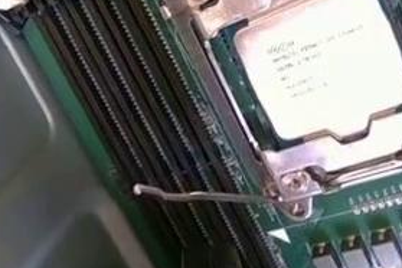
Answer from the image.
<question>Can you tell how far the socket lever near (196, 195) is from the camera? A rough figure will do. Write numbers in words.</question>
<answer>twenty centimetres</answer>
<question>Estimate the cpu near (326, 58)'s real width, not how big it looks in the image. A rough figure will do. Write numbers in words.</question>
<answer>four centimetres</answer>
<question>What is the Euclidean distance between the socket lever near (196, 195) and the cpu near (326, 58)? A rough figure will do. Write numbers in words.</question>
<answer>seven centimetres</answer>
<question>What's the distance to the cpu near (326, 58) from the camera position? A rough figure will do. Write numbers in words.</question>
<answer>sixteen centimetres</answer>
